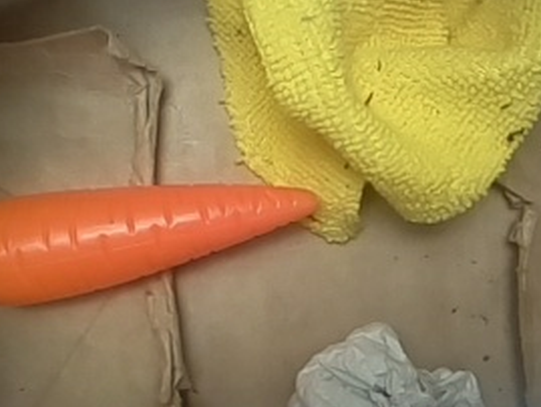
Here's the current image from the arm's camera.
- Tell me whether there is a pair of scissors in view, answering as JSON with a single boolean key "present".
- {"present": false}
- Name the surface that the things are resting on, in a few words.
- brown, creased cardboard-like surface
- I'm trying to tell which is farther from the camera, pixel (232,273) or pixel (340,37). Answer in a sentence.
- It's pixel (232,273).
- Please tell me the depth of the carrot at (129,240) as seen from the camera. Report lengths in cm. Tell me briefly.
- Somewhere near 16.0 cm.
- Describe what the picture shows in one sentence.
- A shiny orange toy carrot points in from the left toward a rumpled yellow cloth, with a crumpled whitish wad near the bottom, all on a brown, creased cardboard-like surface.
